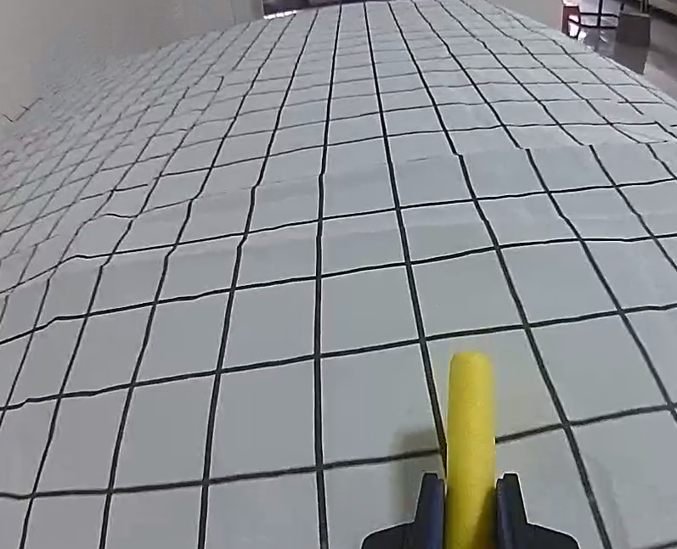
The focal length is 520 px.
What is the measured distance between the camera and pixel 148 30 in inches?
58.60

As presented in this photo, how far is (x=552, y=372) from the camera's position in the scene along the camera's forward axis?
162 mm

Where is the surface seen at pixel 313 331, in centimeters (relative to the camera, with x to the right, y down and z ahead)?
(-1.0, 2.1, 19.9)

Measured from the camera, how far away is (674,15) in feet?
12.896

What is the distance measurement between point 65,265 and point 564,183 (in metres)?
0.283

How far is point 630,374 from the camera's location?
0.155 meters

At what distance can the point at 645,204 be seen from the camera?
232 mm

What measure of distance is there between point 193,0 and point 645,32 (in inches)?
126.67

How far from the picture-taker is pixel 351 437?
0.158m

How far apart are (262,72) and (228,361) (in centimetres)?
40.4

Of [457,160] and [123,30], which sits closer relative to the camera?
[457,160]

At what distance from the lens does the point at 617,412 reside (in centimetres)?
14.4

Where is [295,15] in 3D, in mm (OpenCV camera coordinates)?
(-93, -428, 791)

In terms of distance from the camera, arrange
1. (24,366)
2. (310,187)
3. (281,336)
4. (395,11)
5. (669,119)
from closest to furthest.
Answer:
(281,336)
(24,366)
(310,187)
(669,119)
(395,11)

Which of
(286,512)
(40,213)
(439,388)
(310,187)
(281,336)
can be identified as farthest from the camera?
(40,213)

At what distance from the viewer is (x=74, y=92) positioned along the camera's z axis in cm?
71.8

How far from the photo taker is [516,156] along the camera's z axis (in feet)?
0.934

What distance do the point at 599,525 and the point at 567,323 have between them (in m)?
0.081

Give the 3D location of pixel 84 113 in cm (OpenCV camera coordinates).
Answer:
(-32.2, -20.5, 57.1)

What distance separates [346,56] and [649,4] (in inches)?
210.58

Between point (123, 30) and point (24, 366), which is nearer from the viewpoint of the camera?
point (24, 366)

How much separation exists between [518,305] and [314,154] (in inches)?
7.08

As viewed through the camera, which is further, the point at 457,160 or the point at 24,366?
the point at 457,160
